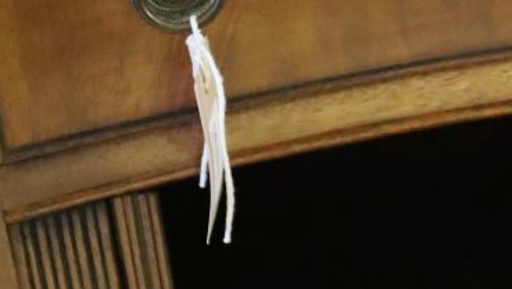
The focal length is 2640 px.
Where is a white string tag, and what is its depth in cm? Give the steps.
Pixel: (212, 128)
Edge pixels: (196, 17), (225, 243)
Apparent size = √((225 - 196)² + (243 - 17)²) = 228 px
Actual size ≈ 9.3 cm
Depth = focal length · actual size / apparent size = 2640 · 9.3 / 228 = 107.7 cm
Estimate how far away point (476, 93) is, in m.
1.128
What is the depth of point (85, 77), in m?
1.074
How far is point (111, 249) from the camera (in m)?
1.137
